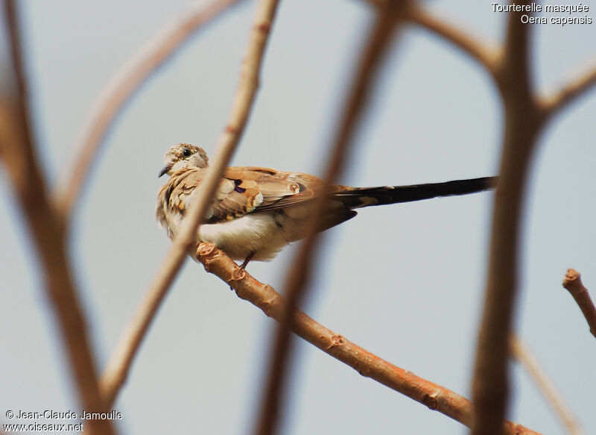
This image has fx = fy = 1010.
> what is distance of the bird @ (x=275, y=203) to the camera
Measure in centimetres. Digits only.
60.6
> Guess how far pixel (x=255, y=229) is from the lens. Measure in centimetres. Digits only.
60.7
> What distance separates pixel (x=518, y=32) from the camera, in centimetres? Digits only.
28.9
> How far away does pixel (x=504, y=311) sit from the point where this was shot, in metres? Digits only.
0.290
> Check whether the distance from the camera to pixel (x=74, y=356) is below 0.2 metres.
no
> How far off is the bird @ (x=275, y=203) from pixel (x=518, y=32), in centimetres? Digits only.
32.9
